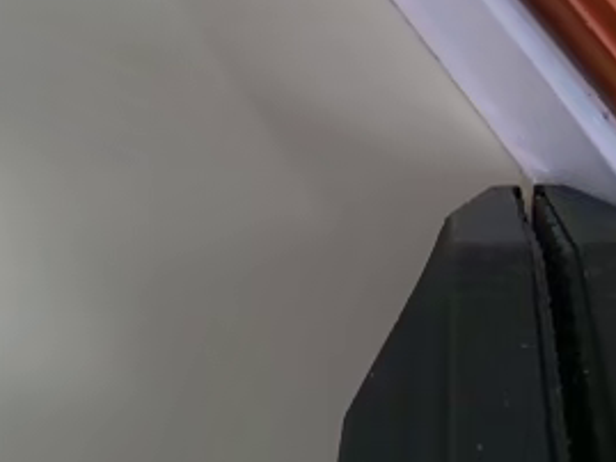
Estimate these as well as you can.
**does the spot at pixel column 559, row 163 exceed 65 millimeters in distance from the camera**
Yes.

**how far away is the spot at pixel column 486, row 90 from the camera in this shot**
9.9 centimeters.

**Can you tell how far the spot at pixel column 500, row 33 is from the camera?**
9.1 centimeters.

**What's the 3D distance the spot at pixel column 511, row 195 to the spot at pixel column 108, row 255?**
4.3 centimeters.

